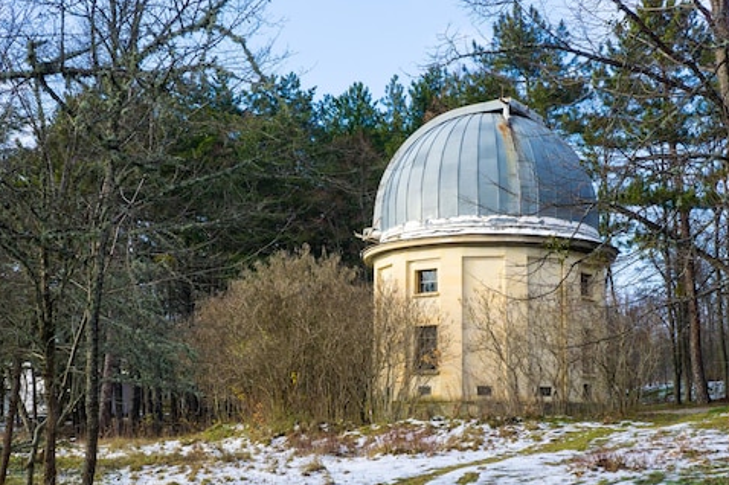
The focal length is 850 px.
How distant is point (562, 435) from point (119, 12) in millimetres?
10688

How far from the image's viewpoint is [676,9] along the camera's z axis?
27.5 feet

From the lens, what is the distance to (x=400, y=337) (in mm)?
18812

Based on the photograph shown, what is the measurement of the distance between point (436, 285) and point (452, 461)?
8783 millimetres

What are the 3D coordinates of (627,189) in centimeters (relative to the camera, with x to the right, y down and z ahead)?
(267, -53, 858)

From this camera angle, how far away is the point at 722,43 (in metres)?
7.29

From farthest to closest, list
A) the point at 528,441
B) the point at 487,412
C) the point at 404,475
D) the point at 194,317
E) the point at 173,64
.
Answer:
the point at 194,317 → the point at 487,412 → the point at 528,441 → the point at 404,475 → the point at 173,64

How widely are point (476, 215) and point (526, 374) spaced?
14.7 feet

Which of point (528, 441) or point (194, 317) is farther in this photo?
point (194, 317)

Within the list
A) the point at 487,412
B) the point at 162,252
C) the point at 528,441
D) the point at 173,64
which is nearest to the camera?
the point at 173,64

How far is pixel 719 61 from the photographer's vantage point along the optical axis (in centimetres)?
813

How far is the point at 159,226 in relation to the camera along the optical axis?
25.4 ft

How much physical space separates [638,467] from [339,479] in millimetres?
4141

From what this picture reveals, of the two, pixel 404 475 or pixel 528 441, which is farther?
pixel 528 441

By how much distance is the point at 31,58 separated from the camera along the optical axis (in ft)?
19.4

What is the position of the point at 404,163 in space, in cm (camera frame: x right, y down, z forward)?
(113, -219, 2366)

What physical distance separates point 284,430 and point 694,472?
9.99 m

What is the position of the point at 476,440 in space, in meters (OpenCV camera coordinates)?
(2.01, 3.54, 15.04)

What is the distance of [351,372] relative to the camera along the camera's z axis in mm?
18474

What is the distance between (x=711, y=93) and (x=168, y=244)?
212 inches

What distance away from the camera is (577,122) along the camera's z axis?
25.3 meters

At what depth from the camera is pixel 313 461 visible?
1341 centimetres

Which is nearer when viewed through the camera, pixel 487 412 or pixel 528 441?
pixel 528 441
